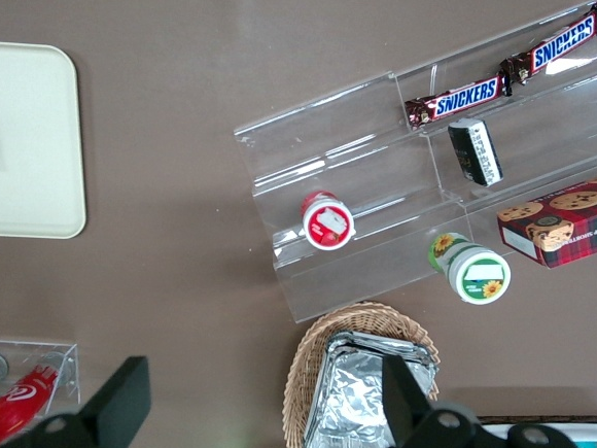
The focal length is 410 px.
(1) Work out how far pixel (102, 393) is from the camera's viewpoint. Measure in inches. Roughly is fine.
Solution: Maybe 5 in.
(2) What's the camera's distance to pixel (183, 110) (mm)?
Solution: I'd estimate 550 mm.
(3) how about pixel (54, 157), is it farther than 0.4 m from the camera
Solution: Yes
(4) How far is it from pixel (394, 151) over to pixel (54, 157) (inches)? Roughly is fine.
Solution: Roughly 18 in.
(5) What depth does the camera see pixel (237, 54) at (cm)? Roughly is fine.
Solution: It's about 53 cm away.
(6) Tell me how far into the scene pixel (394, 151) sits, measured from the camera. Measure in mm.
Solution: Around 571 mm.
